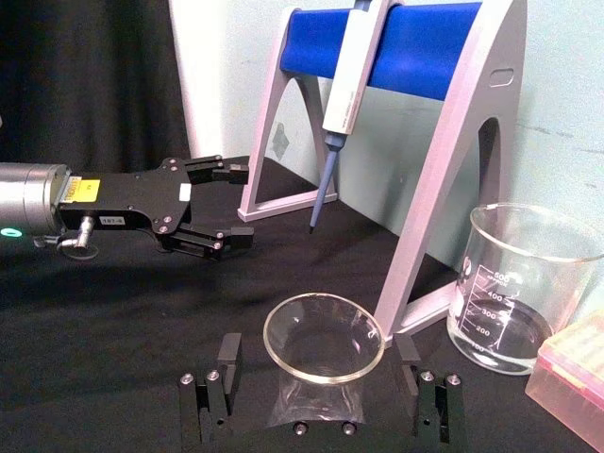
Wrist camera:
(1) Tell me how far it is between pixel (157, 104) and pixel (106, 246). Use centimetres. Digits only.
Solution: 57.1
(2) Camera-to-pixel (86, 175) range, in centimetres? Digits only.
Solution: 30.2
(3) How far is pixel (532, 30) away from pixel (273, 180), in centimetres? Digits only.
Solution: 45.2
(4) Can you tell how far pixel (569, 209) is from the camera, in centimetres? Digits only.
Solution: 31.9
